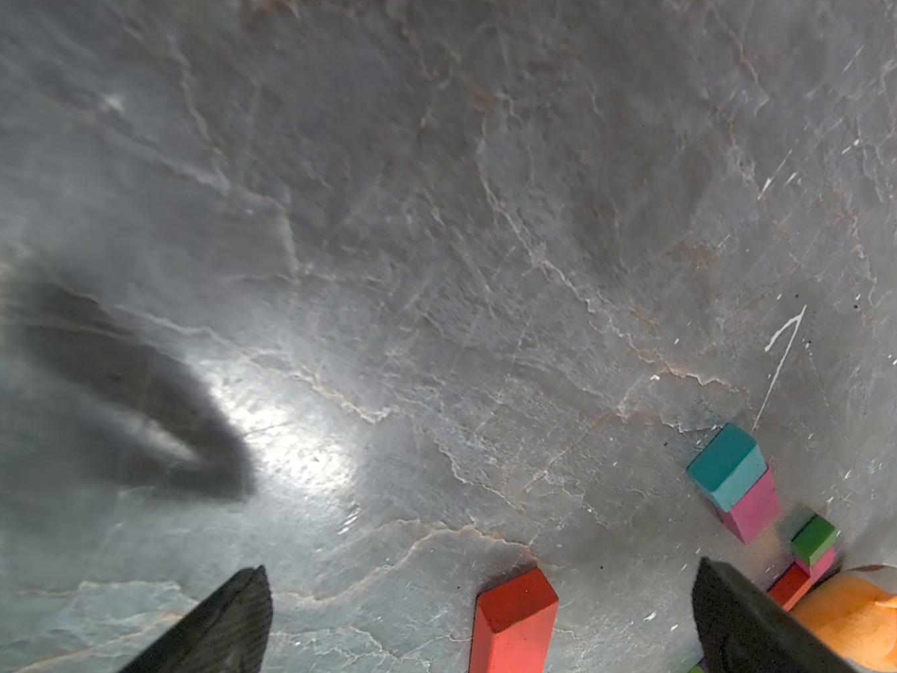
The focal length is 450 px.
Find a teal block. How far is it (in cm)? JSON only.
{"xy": [730, 465], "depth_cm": 19.6}
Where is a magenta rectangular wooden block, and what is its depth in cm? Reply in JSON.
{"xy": [818, 570], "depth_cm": 38.3}
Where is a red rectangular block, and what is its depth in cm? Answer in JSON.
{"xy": [513, 628], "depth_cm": 16.2}
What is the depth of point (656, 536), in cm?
22.2
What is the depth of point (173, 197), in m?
0.07
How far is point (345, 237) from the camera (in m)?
0.09
